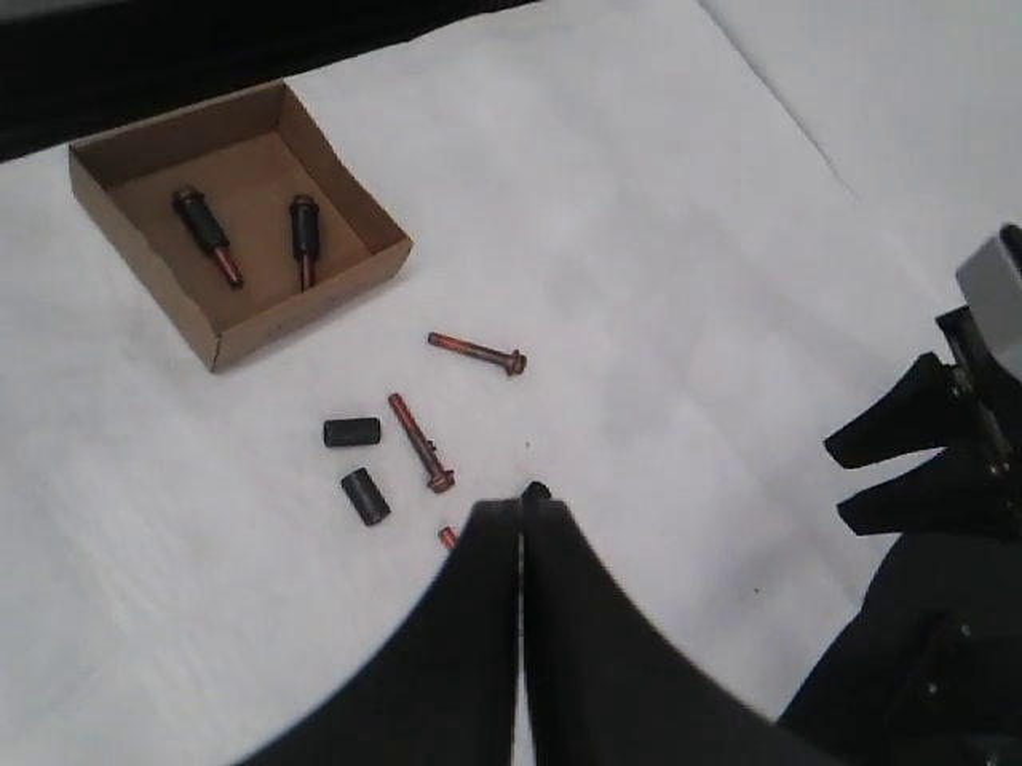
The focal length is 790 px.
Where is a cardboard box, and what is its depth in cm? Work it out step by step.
Location: (305, 313)
Opposite edges: (164, 115), (320, 319)
Apparent span = √((320 − 164)² + (319 − 115)²) = 257 px
True span ≈ 15.1 cm
Depth = focal length × true span ÷ apparent span = 790 × 15.1 ÷ 257 = 46.4 cm
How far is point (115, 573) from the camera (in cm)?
41.6
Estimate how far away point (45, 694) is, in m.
0.383
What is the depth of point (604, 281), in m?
0.639
